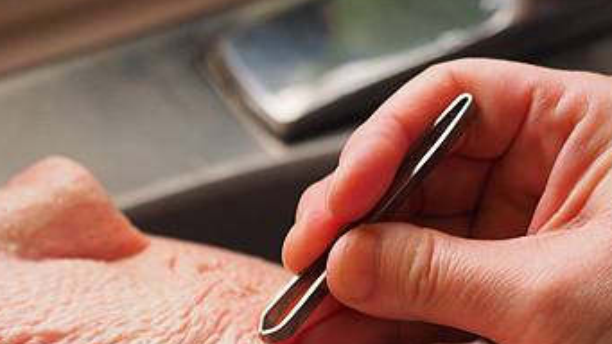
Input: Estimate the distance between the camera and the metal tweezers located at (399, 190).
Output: I'd estimate 0.565 metres.
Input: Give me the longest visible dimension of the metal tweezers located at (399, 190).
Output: Somewhere around 0.094 metres.
